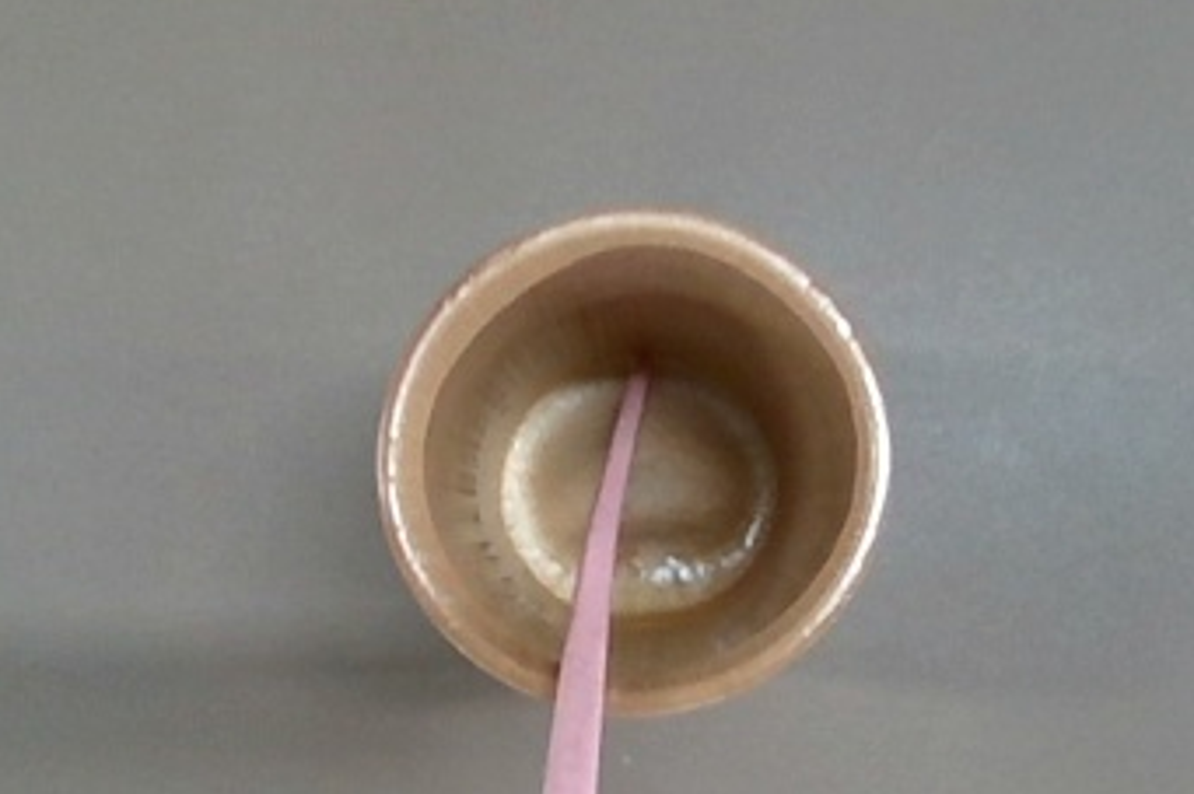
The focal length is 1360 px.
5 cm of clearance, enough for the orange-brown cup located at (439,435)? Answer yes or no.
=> No
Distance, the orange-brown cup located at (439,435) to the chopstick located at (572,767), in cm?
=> 7.8
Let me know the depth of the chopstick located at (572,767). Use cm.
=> 17.8
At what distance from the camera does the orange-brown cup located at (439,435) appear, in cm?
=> 23.4
